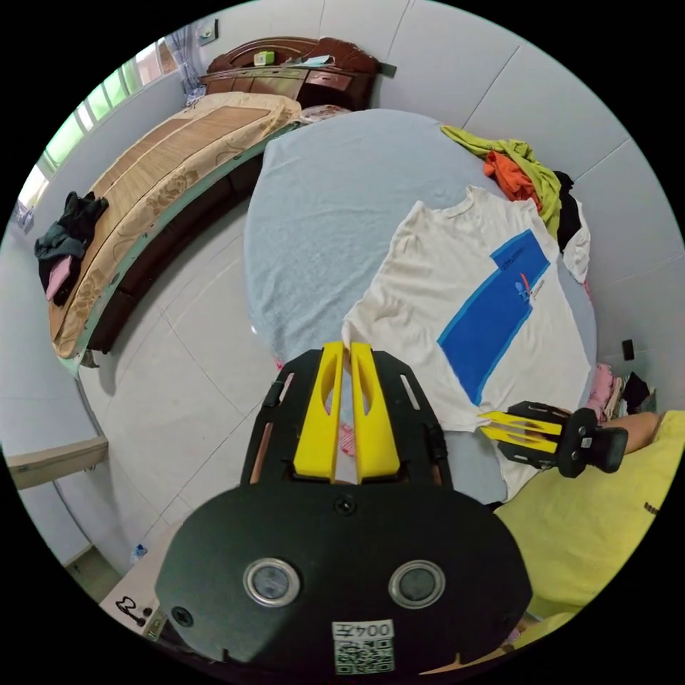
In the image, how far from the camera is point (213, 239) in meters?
1.116

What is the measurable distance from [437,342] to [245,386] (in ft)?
3.493

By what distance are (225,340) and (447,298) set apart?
116.6cm

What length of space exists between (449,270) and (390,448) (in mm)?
385

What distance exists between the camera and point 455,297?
13.39 inches

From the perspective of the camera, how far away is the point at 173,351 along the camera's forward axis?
3.328ft

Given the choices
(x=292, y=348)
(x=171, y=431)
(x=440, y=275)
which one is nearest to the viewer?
(x=292, y=348)

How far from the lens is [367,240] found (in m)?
0.332

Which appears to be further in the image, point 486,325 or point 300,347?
point 486,325

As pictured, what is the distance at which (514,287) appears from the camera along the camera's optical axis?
37.2 cm

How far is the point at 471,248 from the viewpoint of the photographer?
0.362m

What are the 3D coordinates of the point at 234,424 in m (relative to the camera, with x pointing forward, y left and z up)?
(1.031, 0.651, -0.445)

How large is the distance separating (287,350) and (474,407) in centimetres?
33.6

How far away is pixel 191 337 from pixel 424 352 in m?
1.314

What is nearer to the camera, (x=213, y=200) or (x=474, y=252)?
(x=474, y=252)

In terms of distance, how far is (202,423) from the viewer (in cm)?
100.0

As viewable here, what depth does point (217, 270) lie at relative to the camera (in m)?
1.106

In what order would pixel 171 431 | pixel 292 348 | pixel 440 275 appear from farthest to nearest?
pixel 171 431 → pixel 440 275 → pixel 292 348

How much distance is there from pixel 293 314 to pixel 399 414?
0.260 meters

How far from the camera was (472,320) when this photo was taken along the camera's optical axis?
0.341 metres

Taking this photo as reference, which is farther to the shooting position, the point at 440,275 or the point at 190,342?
the point at 190,342

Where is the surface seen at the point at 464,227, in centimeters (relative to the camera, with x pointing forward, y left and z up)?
(36.6, -27.4, 27.8)

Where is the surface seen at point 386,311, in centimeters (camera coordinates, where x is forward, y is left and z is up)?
(31.6, -6.6, 5.9)
